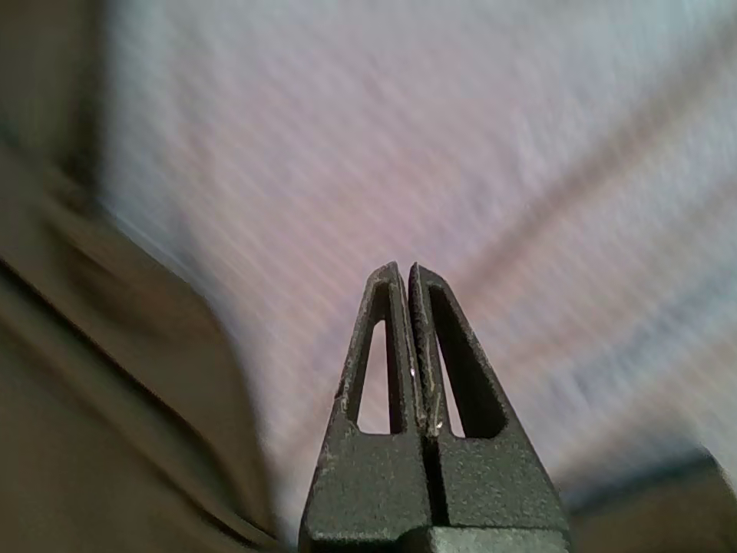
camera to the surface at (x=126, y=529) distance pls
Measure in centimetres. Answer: 19.8
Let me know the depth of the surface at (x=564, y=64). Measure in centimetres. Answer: 16.9
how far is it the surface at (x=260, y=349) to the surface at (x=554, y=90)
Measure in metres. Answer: 0.143
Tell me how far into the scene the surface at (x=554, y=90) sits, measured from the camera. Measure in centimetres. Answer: 17.1
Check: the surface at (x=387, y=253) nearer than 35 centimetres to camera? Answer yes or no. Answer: yes
